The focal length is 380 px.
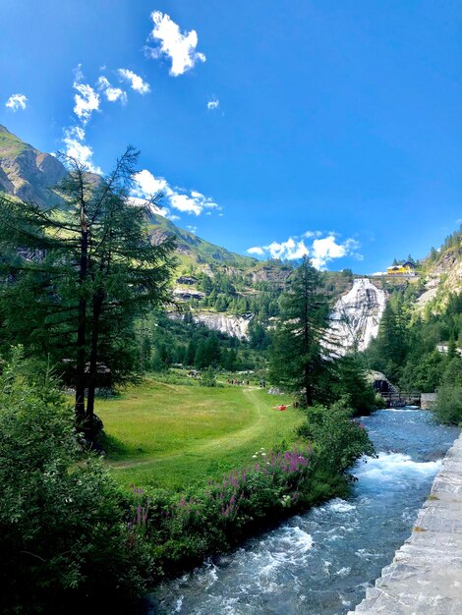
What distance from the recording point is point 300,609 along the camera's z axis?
8352 mm

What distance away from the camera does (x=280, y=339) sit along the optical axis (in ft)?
107

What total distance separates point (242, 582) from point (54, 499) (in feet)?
19.1

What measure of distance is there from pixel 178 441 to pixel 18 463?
15336 millimetres

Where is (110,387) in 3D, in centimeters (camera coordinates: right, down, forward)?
(-576, 383, 1797)

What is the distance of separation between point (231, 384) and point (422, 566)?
63.9 m

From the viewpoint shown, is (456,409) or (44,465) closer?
(44,465)

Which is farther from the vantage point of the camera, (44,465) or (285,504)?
(285,504)

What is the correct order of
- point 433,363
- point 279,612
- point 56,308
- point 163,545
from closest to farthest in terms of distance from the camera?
point 279,612 < point 163,545 < point 56,308 < point 433,363

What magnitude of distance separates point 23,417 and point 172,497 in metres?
6.97

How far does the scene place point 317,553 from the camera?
10.9 metres

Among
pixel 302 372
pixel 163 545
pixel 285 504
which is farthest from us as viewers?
pixel 302 372

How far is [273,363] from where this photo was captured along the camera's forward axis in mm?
32250

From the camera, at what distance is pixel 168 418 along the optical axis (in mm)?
27266

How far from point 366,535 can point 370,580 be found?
2853mm

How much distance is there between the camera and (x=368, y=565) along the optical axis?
1023cm

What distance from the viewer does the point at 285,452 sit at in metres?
16.9

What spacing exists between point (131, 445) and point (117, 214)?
11.3 meters

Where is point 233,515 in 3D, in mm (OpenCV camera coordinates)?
(77, 6555, 11836)

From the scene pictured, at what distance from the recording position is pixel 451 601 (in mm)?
3758

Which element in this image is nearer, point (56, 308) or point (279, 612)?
point (279, 612)

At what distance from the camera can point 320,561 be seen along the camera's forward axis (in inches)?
413

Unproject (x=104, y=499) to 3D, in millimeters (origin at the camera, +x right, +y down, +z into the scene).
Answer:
(-2894, 4403, 8602)
